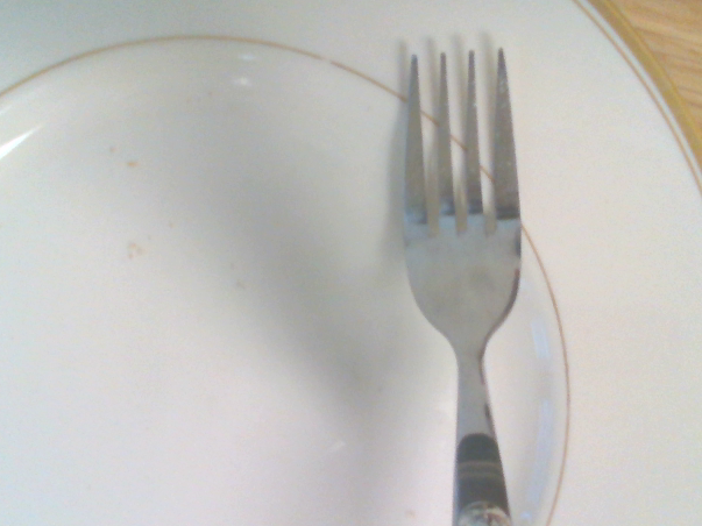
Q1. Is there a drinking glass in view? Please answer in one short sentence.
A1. No, there is no drinking glass in view.

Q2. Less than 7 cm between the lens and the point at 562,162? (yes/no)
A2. no

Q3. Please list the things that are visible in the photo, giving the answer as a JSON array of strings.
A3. ["fork", "plate", "wooden surface"]

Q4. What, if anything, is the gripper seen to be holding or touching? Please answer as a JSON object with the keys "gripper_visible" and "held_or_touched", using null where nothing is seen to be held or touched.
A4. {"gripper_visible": false, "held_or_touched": null}

